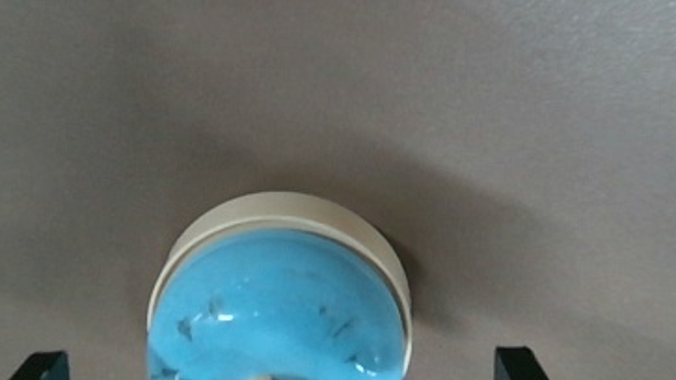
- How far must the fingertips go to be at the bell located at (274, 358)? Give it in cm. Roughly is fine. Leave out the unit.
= 2
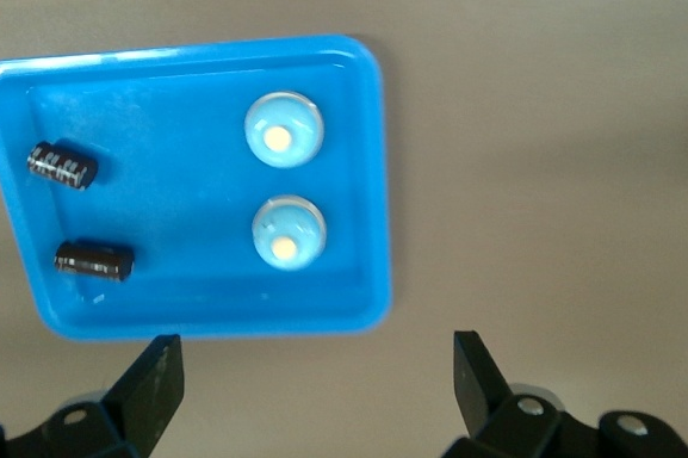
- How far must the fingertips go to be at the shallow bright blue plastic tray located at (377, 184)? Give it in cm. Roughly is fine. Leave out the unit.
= 23
